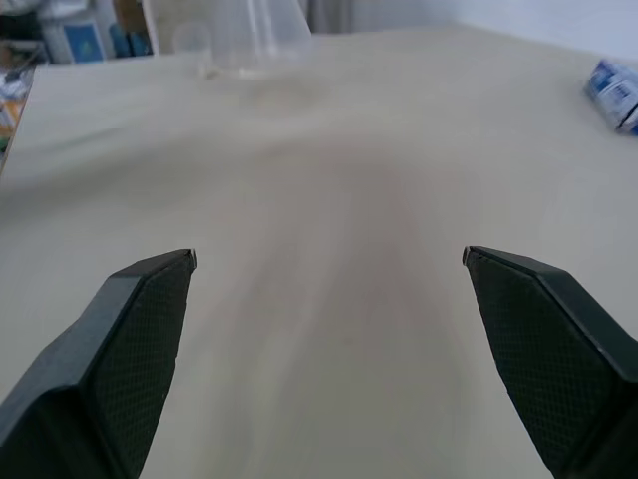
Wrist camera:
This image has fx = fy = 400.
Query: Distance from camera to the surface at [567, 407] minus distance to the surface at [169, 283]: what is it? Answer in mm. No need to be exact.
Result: My estimate is -20 mm.
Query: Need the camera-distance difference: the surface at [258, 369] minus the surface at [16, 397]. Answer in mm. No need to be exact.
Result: Estimated 107 mm.
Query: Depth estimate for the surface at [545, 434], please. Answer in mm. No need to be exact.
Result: I'd estimate 69 mm.
